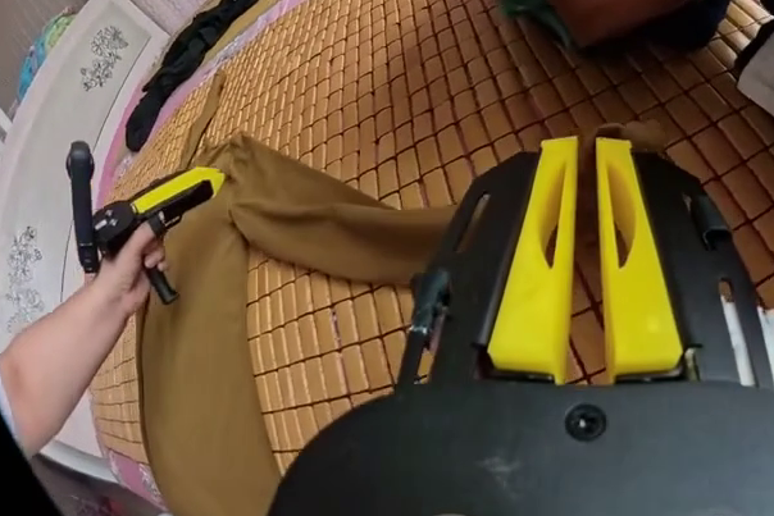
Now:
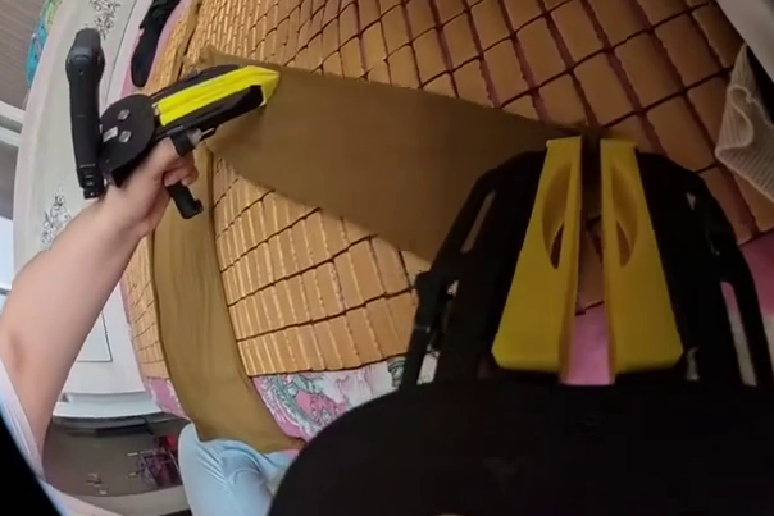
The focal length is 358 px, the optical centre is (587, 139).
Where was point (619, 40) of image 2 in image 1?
[723, 171]
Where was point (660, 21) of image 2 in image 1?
[749, 156]
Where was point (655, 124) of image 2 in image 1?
[760, 230]
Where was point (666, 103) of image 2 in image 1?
[765, 214]
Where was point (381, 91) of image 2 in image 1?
hidden
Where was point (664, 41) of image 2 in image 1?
[755, 170]
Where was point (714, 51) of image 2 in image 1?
out of view
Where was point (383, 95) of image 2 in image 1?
hidden
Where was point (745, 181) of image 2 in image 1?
out of view
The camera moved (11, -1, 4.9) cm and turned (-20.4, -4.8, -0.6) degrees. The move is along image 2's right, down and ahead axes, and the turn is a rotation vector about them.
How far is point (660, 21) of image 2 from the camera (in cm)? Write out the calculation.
In image 1: (749, 156)
Lens distortion: too large to triangulate
Depth ≈ 19.7 cm
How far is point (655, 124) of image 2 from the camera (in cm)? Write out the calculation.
In image 1: (760, 230)
Lens distortion: too large to triangulate
Depth ≈ 18.7 cm
